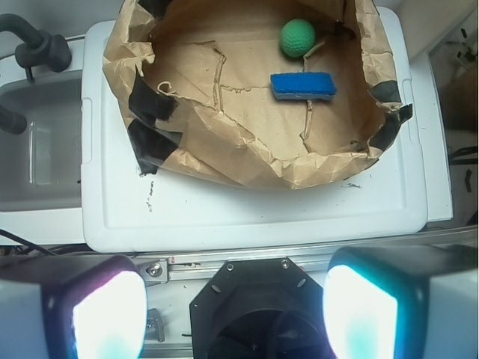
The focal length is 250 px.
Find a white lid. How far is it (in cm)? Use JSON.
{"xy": [247, 209], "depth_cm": 29.6}
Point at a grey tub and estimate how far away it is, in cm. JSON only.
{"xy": [37, 142], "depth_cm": 31.1}
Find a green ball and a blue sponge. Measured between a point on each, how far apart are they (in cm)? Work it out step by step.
Green ball: pixel (297, 37), depth ≈ 28.5 cm
Blue sponge: pixel (303, 86), depth ≈ 28.5 cm
Difference across the image ≈ 6.0 cm
Depth difference = 28.5 - 28.5 = 0.0 cm
Distance = √(difference across the image² + depth difference²) = √(6.0² + 0.0²) = 6.0 cm
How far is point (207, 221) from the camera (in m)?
0.295
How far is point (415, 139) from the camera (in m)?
0.301
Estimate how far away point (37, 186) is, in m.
0.306
